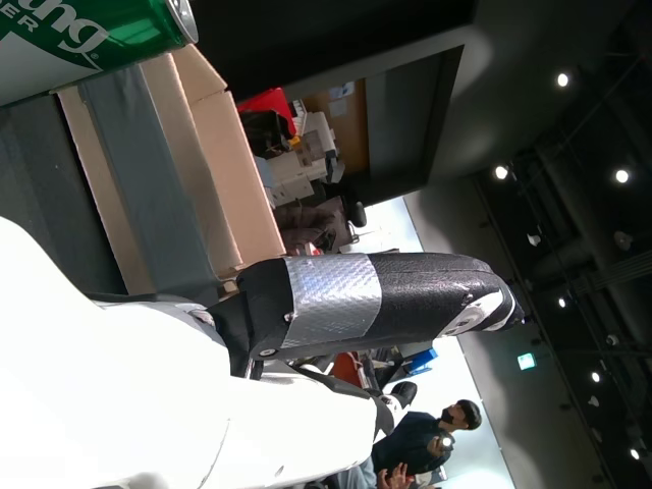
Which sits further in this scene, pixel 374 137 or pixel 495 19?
pixel 374 137

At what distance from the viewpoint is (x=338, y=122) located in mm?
5066

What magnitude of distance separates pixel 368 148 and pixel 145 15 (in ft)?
18.851

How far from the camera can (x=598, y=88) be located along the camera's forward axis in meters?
4.788

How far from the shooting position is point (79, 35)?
0.172 meters

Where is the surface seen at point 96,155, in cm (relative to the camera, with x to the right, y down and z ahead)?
(-16.9, -6.7, 28.9)

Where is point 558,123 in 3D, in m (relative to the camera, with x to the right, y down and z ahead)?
(3.293, -1.771, 5.716)

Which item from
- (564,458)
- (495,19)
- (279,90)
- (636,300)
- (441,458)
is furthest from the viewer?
(564,458)

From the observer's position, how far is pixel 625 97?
14.655 ft

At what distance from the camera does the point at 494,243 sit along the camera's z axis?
6339 mm

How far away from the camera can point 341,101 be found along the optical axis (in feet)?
15.387

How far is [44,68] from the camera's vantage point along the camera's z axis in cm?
18.2

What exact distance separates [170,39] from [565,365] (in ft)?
22.955

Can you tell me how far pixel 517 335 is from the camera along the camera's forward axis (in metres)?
6.120

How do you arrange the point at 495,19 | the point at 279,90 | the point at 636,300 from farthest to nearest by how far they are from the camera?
the point at 636,300
the point at 495,19
the point at 279,90

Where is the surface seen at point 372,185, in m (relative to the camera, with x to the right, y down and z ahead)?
(0.704, -0.999, 6.576)

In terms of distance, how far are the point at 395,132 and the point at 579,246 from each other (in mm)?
2983

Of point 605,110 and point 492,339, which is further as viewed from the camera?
point 492,339

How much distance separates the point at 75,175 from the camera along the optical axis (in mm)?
297

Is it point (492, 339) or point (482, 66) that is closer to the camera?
point (482, 66)

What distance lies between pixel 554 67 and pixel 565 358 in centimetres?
405.3

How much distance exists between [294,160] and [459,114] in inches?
83.86

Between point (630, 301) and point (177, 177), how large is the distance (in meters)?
5.807
